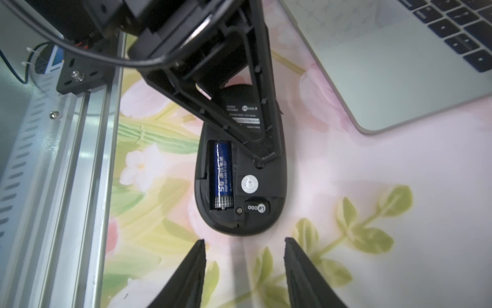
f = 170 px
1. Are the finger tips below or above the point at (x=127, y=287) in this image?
Above.
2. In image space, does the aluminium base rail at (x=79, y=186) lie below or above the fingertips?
Above.
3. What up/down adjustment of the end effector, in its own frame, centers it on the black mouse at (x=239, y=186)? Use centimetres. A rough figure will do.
Up by 2 centimetres.
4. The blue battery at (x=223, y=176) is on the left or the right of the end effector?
Left.
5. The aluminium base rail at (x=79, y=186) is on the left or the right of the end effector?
Left.
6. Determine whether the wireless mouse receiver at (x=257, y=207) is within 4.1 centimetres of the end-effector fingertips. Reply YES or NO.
YES.
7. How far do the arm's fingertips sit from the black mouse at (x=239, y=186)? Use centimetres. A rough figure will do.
Approximately 3 centimetres.
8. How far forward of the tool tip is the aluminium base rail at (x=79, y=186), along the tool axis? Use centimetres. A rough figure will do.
Approximately 7 centimetres.
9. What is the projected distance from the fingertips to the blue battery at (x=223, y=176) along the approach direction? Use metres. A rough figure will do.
Approximately 0.03 metres.
